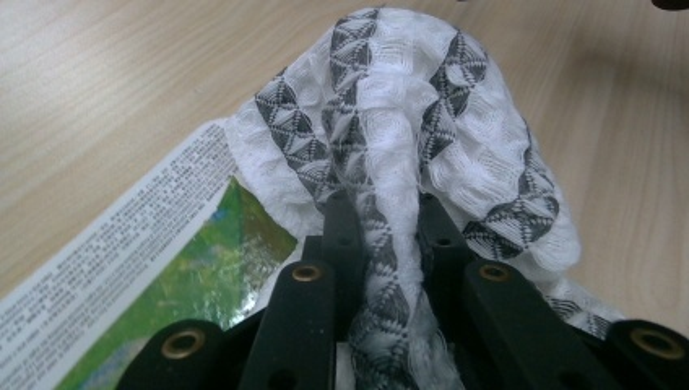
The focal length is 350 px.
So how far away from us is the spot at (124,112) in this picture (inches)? roughly 6.0 inches
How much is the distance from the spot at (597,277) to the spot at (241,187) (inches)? roughly 5.3 inches
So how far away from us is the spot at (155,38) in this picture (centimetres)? roughly 17.8 centimetres
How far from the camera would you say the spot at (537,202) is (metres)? roughly 0.076 metres
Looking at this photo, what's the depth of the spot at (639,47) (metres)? roughly 0.211 metres
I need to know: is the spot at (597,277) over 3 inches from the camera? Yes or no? yes
